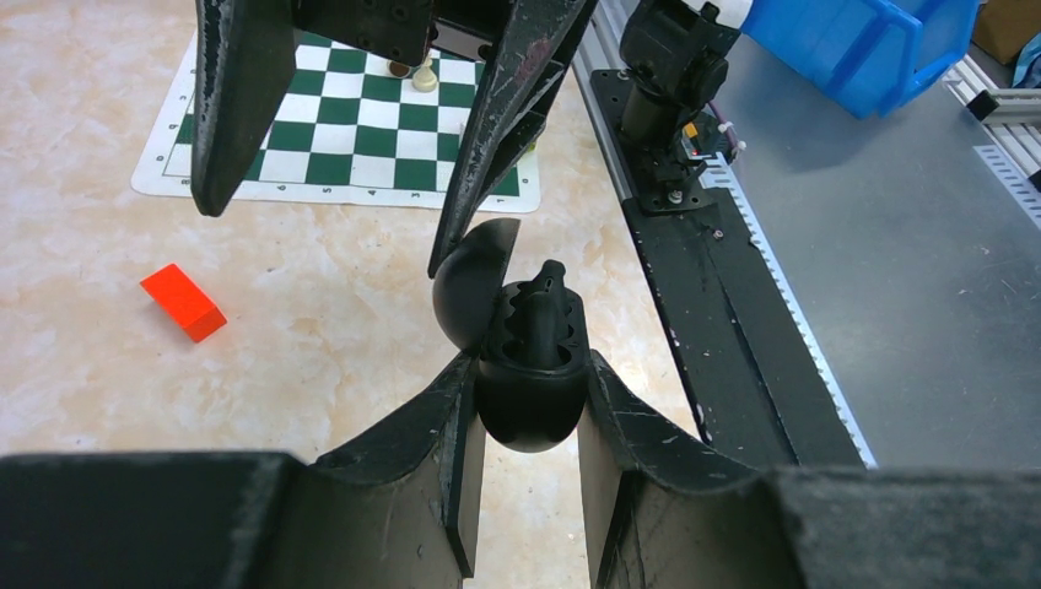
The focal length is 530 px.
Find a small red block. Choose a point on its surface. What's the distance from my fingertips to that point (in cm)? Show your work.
Where the fingertips would meet: pixel (529, 363), depth ≈ 14.9 cm
Small red block: pixel (185, 303), depth ≈ 35.5 cm
Forward = object depth - fingertip depth = 35.5 - 14.9 = 20.6 cm
Right of the fingertips ≈ -23.2 cm
Down from the fingertips ≈ -1.3 cm
Total distance = √(forward² + right² + down²) = √(20.6² + (-23.2)² + (-1.3)²) = 31.1 cm
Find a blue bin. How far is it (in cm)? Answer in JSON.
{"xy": [873, 48], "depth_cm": 56.3}
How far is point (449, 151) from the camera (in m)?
0.497
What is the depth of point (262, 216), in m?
0.429
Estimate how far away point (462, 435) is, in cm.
8.9
